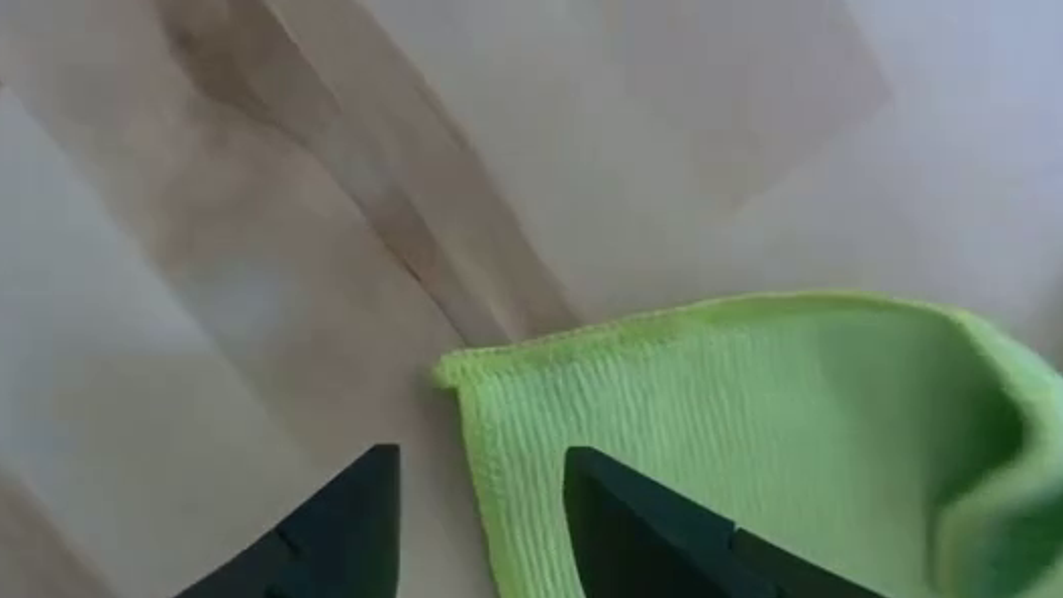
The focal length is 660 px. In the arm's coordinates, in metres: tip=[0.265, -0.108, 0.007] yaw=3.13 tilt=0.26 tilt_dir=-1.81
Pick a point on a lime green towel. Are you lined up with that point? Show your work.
Lime green towel: pixel (847, 415)
Where the gripper would land: (488, 453)
Gap right in the image ≈ 0.071 m
Gap up in the image ≈ 0.006 m
Image right, in the arm's axes = (cos(yaw), sin(yaw)) = (cos(3.13), sin(3.13)) = (-1.000, 0.012)
Image up, in the arm's axes = (-sin(yaw), cos(yaw)) = (-0.012, -1.000)
Move = gap right × image right + gap up × image up = 0.071 × (-1.000, 0.012) + 0.006 × (-0.012, -1.000) = (-0.071, -0.005) m
New position = tip + move = (0.265, -0.108) + (-0.071, -0.005) = (0.194, -0.113) m
Length of the move = √((-0.071)² + (-0.005)²) = 0.071 m
Lined up (within 0.02 m)? 0.071 ≥ 0.02, so no
